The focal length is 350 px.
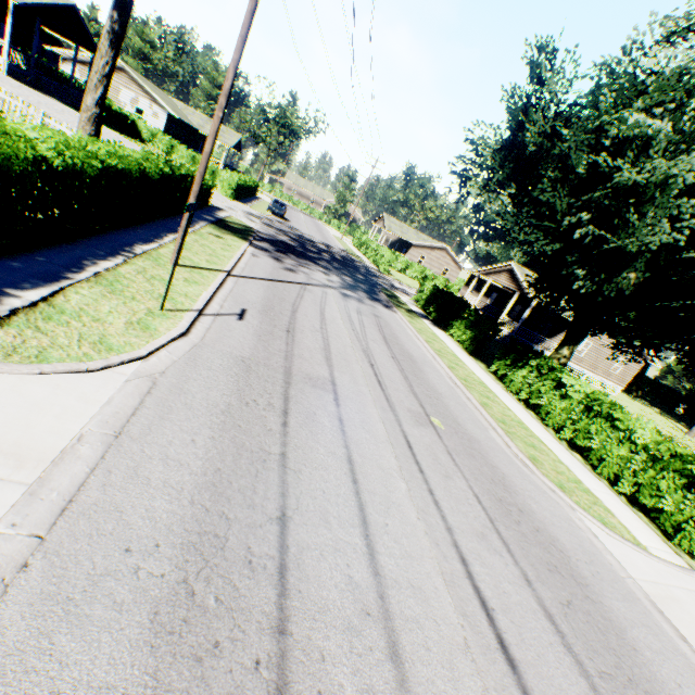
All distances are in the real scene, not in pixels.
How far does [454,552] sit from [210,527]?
11.3 ft

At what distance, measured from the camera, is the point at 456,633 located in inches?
154

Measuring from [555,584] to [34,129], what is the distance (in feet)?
43.3

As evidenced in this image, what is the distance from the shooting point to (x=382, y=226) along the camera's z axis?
59812mm

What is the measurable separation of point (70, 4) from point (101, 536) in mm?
39159

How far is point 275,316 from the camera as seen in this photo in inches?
405

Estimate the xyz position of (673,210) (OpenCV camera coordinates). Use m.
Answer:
(8.13, -3.42, 8.66)

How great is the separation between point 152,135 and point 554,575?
46940 mm

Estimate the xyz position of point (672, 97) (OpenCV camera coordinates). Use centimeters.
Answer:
(937, -721, 1002)

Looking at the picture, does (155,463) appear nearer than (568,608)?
Yes

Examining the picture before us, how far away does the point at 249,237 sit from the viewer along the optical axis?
19.1m

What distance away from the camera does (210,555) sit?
11.2 feet

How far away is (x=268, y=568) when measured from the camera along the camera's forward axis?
357 cm

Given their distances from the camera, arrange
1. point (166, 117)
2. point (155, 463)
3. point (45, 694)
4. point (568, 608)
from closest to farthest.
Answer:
point (45, 694), point (155, 463), point (568, 608), point (166, 117)

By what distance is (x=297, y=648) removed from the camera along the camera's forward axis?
306 cm

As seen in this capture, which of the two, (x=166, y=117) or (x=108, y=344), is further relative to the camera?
(x=166, y=117)

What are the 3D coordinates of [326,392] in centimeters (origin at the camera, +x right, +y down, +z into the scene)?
(-46, 98, 755)

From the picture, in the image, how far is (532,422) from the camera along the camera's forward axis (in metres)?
12.5

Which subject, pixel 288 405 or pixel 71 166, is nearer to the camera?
pixel 288 405

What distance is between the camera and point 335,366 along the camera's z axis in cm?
903

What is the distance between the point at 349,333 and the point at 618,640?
936 cm

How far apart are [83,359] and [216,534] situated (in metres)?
3.19

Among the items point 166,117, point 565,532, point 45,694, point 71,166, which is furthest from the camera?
point 166,117
